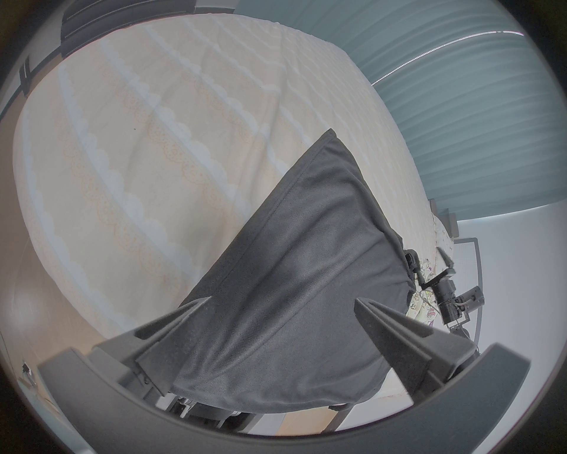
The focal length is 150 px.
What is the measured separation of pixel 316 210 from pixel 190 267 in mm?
151

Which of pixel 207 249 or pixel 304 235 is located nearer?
pixel 207 249

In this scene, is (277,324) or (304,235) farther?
(304,235)

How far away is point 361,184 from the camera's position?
9.97 inches

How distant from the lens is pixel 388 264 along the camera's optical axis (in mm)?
309

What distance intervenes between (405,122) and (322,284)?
1.599 meters

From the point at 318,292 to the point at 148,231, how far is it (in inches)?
7.24

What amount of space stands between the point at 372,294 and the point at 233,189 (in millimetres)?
298

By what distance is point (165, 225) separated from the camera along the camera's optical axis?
0.104 metres

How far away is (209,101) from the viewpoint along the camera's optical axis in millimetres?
132

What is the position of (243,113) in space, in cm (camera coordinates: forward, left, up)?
(15.4, 4.6, 13.4)

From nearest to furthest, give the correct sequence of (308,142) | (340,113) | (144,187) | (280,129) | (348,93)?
(144,187) → (280,129) → (308,142) → (340,113) → (348,93)

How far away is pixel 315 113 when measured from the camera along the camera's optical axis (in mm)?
230

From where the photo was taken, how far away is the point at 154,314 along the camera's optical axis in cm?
8.8

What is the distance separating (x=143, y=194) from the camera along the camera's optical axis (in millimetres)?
95

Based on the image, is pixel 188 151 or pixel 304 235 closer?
pixel 188 151

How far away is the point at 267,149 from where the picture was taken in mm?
165

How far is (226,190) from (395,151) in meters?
0.740

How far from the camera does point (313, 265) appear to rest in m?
0.175

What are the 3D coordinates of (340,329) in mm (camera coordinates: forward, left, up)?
(194, -86, -153)

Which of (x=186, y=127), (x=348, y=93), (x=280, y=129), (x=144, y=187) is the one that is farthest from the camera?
(x=348, y=93)

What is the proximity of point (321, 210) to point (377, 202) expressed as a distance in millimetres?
179

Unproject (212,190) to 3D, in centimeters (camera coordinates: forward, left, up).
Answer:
(12.9, 6.2, 3.3)
